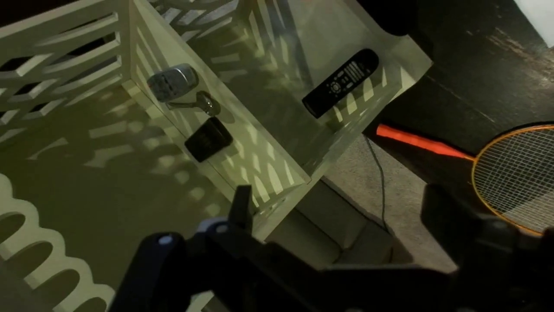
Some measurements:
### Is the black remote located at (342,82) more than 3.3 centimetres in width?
Yes

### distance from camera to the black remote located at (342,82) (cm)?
In this image, the depth of the black remote located at (342,82) is roughly 67.5 centimetres.

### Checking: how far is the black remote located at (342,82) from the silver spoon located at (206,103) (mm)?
A straight line from the black remote located at (342,82) to the silver spoon located at (206,103) would be 321 millimetres long.

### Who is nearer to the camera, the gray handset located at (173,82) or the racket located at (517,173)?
Depth-wise, of the gray handset located at (173,82) and the racket located at (517,173), the nearer is the gray handset.

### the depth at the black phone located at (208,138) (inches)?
The z-distance from the camera to the black phone located at (208,138) is 20.8 inches.

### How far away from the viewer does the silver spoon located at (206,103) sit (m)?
Looking through the camera, the silver spoon located at (206,103) is about 0.481 metres away.

